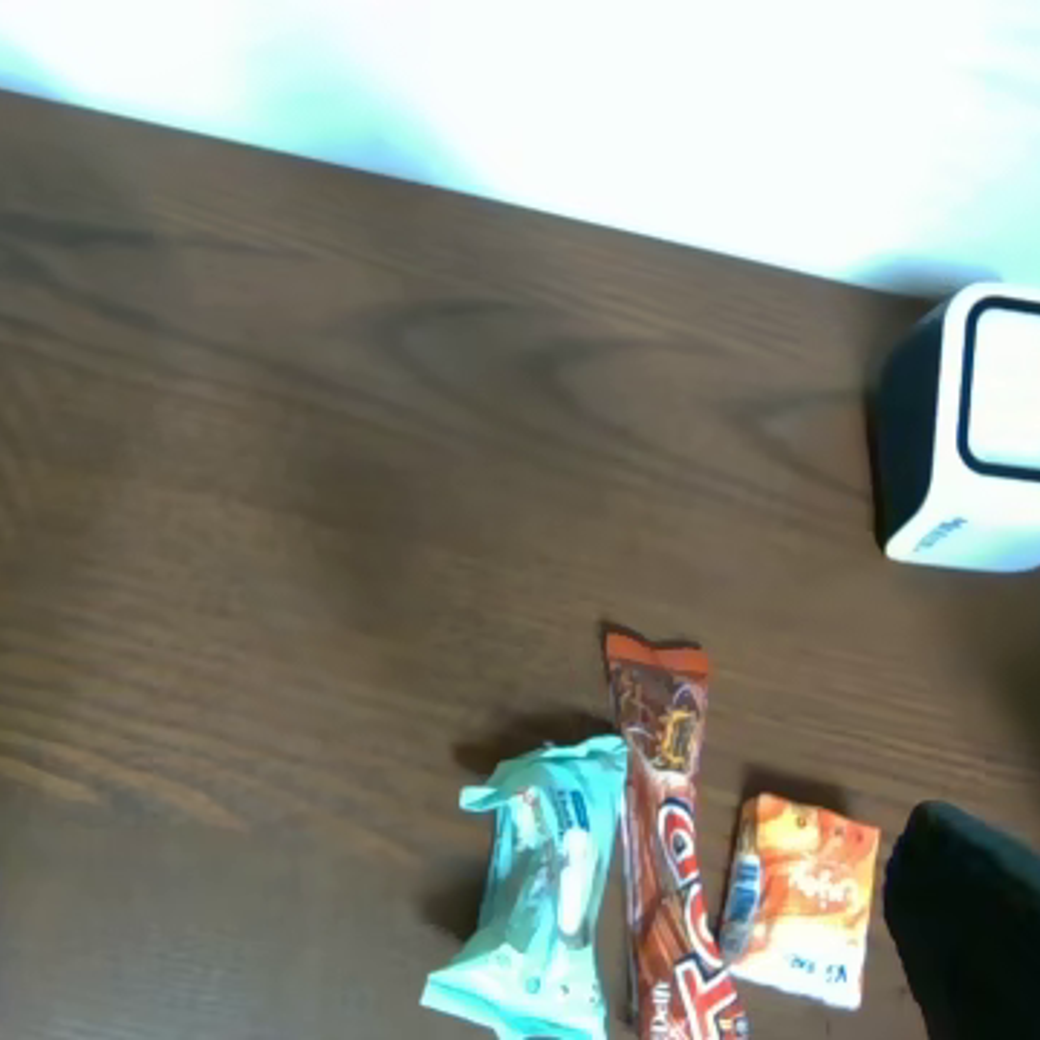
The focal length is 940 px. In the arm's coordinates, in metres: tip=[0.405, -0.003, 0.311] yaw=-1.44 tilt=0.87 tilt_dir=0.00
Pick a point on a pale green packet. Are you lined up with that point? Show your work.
Pale green packet: at (518, 983)
Where the gripper would land, going straight down: (313, 902)
Gap right in the picture ≈ 0.076 m
Gap up in the picture ≈ -0.028 m
Picture right, in the arm's axes = (cos(yaw), sin(yaw)) = (cos(-1.44), sin(-1.44)) = (0.130, -0.991)
Picture up, in the arm's axes = (-sin(yaw), cos(yaw)) = (0.991, 0.130)
Move = gap right * picture right + gap up * picture up = 0.076 * (0.130, -0.991) + (-0.028) * (0.991, 0.130) = (-0.018, -0.079) m
Goal = tip + move = (0.405, -0.003) + (-0.018, -0.079) = (0.387, -0.082) m
Distance to move = sqrt((-0.018)^2 + (-0.079)^2) = 0.081 m
Lined up (within 0.02 m)? 0.081 >= 0.02, so no
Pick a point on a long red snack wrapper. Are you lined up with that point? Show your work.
Long red snack wrapper: at (657, 689)
Where the gripper would land, going straight down: (313, 902)
Gap right in the picture ≈ 0.151 m
Gap up in the picture ≈ 0.093 m
Picture right, in the arm's axes = (cos(yaw), sin(yaw)) = (cos(-1.44), sin(-1.44)) = (0.130, -0.991)
Picture up, in the arm's axes = (-sin(yaw), cos(yaw)) = (0.991, 0.130)
Move = gap right * picture right + gap up * picture up = 0.151 * (0.130, -0.991) + 0.093 * (0.991, 0.130) = (0.112, -0.138) m
Goal = tip + move = (0.405, -0.003) + (0.112, -0.138) = (0.517, -0.141) m
Distance to move = sqrt(0.112^2 + (-0.138)^2) = 0.178 m
Lined up (within 0.02 m)? 0.178 >= 0.02, so no
